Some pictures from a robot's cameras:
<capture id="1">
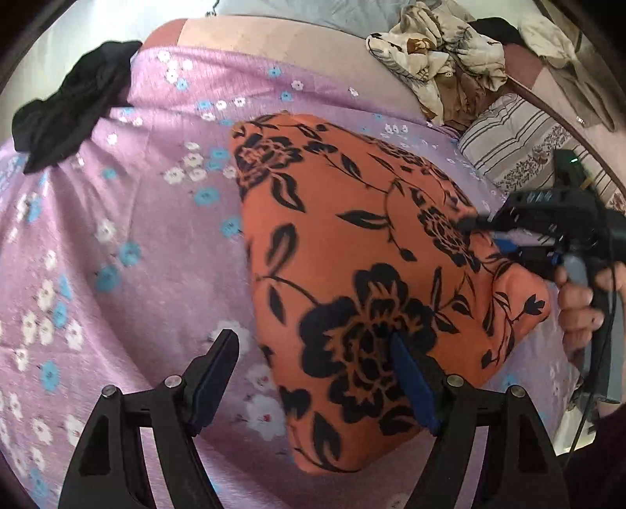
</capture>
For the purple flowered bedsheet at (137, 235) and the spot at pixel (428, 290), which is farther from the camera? purple flowered bedsheet at (137, 235)
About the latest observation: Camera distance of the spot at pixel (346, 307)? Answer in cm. 10.6
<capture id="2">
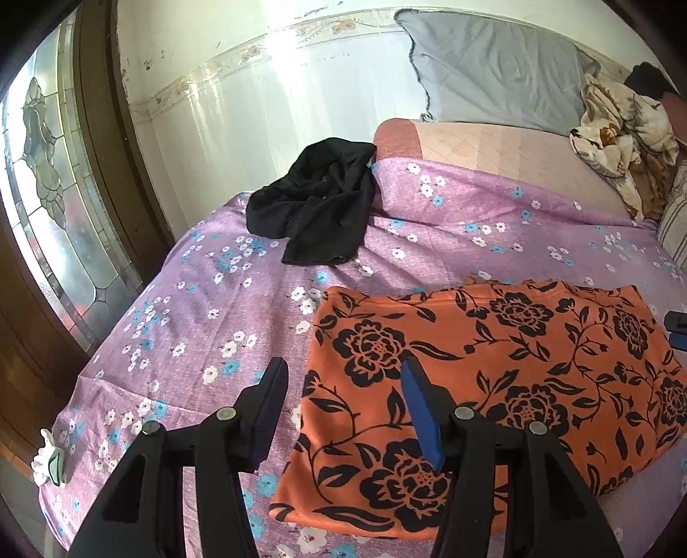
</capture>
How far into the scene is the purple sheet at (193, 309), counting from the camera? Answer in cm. 38.6
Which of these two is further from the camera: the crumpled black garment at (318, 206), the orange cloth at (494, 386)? crumpled black garment
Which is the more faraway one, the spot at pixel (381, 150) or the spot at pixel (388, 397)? spot at pixel (381, 150)
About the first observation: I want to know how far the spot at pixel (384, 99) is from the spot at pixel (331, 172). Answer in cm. 44.9
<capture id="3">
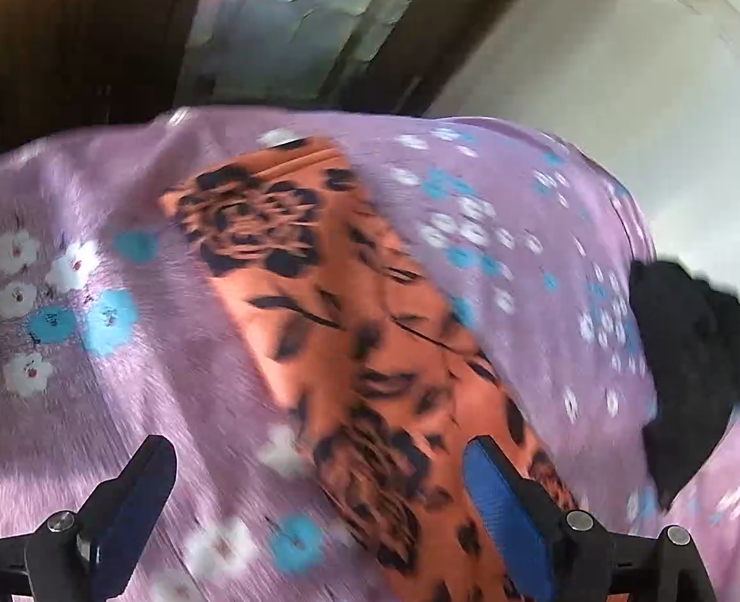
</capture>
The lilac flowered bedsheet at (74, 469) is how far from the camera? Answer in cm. 10.1
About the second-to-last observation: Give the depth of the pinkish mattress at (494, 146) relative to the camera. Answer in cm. 42.6
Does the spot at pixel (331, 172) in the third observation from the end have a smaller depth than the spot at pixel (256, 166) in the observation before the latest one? yep
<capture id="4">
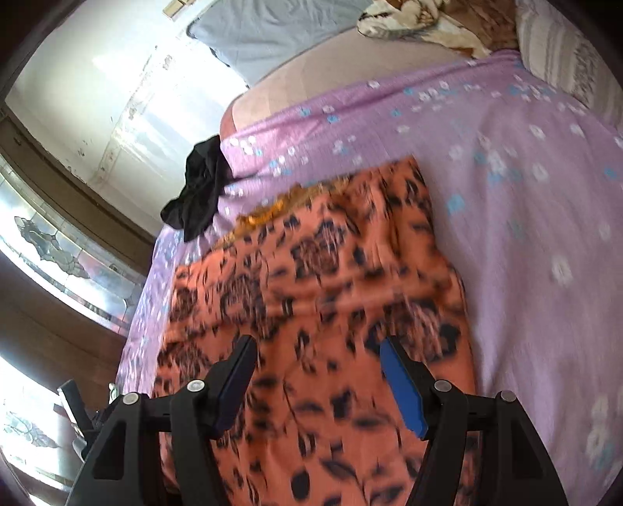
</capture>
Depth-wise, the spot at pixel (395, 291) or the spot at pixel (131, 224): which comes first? spot at pixel (395, 291)
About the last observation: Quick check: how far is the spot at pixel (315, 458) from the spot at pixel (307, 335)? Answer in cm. 11.6
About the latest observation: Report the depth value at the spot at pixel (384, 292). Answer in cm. 19.1
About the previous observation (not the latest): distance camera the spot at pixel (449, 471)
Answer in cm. 18.9
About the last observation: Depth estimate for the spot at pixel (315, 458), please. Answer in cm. 14.9
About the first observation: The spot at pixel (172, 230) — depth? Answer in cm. 16.5
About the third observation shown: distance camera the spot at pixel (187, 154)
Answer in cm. 20.4
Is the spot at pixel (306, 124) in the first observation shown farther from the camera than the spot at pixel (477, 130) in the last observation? nope
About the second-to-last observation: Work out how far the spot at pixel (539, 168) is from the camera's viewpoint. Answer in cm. 47.9
